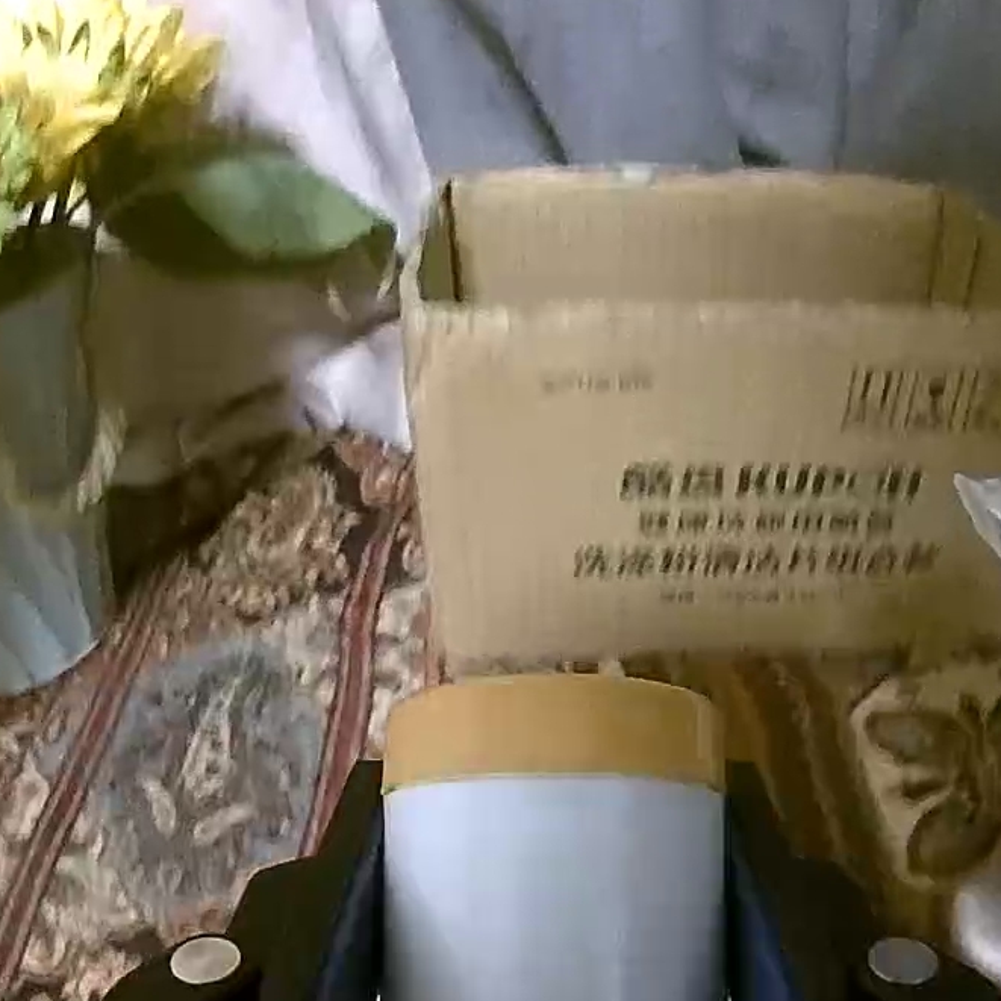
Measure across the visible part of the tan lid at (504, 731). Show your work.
Actual size ~ 3.5 cm
Opposite edges: (387, 731), (721, 733)
Apparent size = sqrt((721 - 387)**2 + (733 - 731)**2) = 334 px
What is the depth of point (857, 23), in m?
0.332
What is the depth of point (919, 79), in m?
0.321
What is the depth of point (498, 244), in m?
0.385
